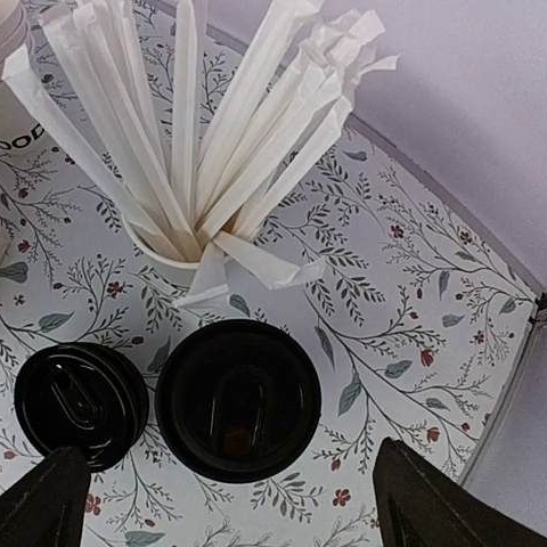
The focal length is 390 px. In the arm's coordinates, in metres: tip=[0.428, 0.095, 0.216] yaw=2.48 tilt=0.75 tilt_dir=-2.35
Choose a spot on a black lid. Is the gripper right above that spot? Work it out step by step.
Black lid: pixel (238, 390)
Spot straight below the gripper: (209, 433)
Offset right in the image ~ 0.015 m
Offset up in the image ~ 0.022 m
Image right, in the arm's axes = (cos(yaw), sin(yaw)) = (cos(2.48), sin(2.48)) = (-0.789, 0.614)
Image up, in the arm's axes = (-sin(yaw), cos(yaw)) = (-0.614, -0.789)
Move = offset right * image right + offset up * image up = 0.015 * (-0.789, 0.614) + 0.022 * (-0.614, -0.789) = (-0.025, -0.008) m
New position = tip + move = (0.428, 0.095) + (-0.025, -0.008) = (0.403, 0.087) m
Length of the move = sqrt((-0.025)**2 + (-0.008)**2) = 0.026 m
Lined up (within 0.02 m)? 0.026 >= 0.02, so no
